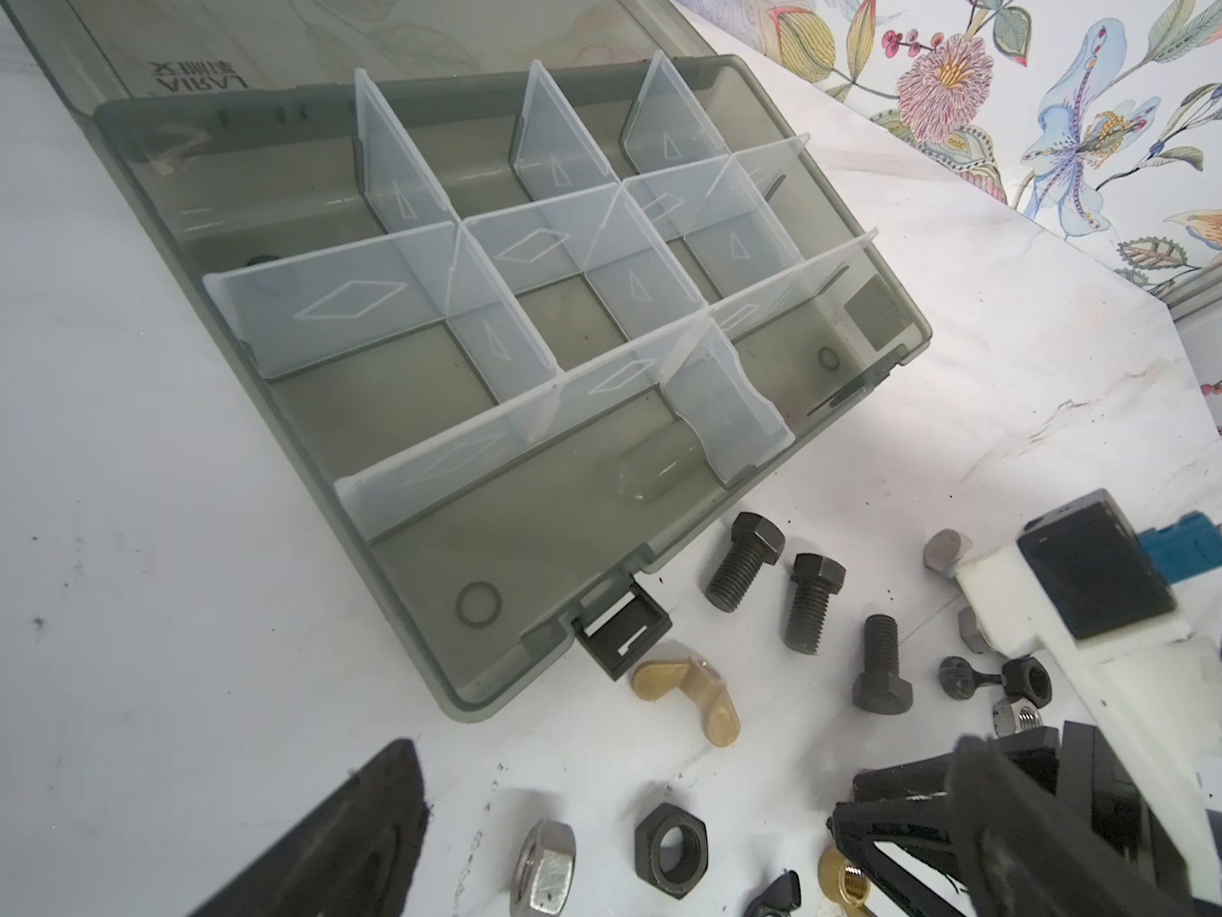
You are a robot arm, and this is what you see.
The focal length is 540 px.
Picture-wise, does getting the black hex nut near (666,819) to the grey organizer box near (549,301) require moving it down or up?
1: down 2: up

2

Given a 64 mm finger opening, is the black hex nut near (666,819) narrow enough?
1: Yes 2: No

1

